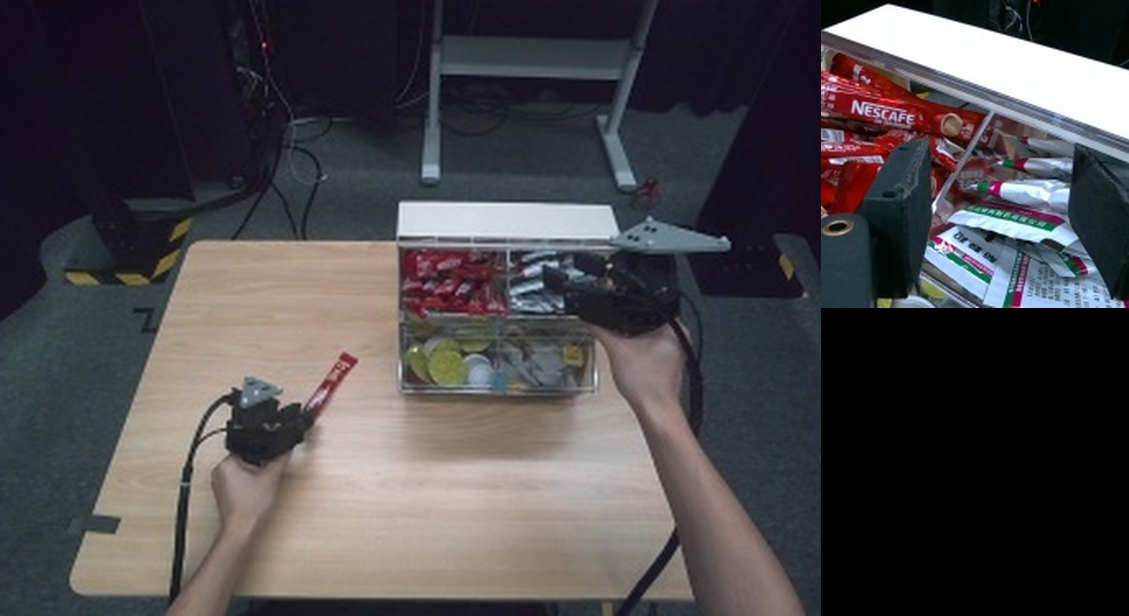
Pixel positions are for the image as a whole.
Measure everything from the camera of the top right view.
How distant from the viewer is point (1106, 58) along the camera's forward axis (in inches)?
61.05

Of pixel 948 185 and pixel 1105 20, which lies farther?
pixel 1105 20

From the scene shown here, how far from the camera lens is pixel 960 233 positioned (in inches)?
7.31

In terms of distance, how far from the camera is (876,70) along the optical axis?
0.799ft

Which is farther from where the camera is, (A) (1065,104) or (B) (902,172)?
(A) (1065,104)

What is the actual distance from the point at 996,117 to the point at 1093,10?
1559 millimetres

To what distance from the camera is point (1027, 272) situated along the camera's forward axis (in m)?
0.17

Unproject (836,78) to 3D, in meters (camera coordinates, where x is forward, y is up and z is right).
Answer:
(0.220, 0.047, -0.086)

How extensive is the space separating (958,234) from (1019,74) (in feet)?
0.30

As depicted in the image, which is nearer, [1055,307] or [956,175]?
[1055,307]

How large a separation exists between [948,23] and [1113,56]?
146.3cm

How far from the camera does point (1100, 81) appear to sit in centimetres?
19.4

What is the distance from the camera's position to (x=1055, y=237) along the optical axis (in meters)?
0.15

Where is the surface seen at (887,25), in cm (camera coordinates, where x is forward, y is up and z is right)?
(24.5, 8.8, -6.0)

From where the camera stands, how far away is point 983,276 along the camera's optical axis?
6.48 inches

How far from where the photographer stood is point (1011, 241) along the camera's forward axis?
19.4 cm

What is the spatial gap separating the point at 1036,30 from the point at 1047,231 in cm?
193.1
